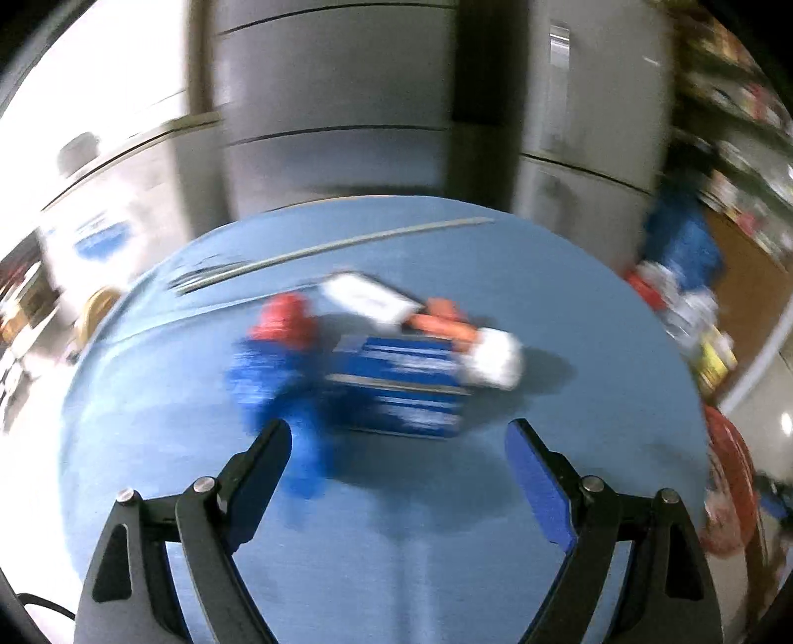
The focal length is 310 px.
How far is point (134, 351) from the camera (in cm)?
28.1
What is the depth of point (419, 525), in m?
0.173
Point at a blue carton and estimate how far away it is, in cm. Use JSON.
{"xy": [397, 385], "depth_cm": 21.4}
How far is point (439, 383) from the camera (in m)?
0.217
